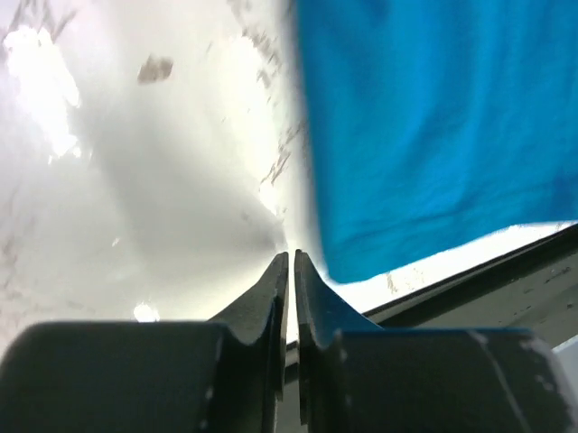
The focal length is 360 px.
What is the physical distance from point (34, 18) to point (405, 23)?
11.7cm

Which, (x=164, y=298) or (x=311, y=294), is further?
(x=164, y=298)

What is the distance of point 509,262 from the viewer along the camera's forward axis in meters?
0.241

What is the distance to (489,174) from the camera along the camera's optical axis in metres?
0.185

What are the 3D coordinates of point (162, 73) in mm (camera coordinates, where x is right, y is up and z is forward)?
(-41, 45, 109)

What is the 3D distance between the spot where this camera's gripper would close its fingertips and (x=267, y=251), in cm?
1.2

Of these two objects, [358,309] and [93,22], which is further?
[358,309]

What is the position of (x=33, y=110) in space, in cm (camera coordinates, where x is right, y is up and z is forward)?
(-7.5, 3.1, 10.0)

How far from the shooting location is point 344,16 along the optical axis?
0.394 ft

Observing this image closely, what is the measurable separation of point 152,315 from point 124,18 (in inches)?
4.25

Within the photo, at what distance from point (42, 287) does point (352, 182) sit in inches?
4.87

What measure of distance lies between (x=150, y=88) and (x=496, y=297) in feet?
0.834

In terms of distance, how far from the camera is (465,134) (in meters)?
0.163

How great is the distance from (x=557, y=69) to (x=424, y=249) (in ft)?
0.359

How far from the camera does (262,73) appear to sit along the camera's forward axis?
0.122 metres

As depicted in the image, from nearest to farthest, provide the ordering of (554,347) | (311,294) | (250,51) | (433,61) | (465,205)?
(311,294) → (250,51) → (433,61) → (465,205) → (554,347)

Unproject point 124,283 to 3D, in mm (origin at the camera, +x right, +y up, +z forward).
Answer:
(-65, -25, 134)

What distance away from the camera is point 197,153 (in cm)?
12.4

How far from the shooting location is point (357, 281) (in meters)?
0.184

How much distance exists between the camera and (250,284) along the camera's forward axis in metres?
0.159

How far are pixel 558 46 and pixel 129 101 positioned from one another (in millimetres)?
191

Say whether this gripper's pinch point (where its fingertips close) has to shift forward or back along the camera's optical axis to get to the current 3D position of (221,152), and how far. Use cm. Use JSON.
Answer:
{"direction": "back", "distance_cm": 2.2}

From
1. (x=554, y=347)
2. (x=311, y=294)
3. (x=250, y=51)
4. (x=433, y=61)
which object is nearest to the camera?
(x=311, y=294)

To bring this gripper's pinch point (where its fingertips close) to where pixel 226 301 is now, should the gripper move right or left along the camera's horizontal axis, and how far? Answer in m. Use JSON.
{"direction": "left", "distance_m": 0.029}

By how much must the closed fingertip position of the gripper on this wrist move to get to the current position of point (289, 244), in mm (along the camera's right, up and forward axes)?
(0, 7, 9)

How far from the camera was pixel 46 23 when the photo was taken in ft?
0.307

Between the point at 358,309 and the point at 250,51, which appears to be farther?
the point at 358,309
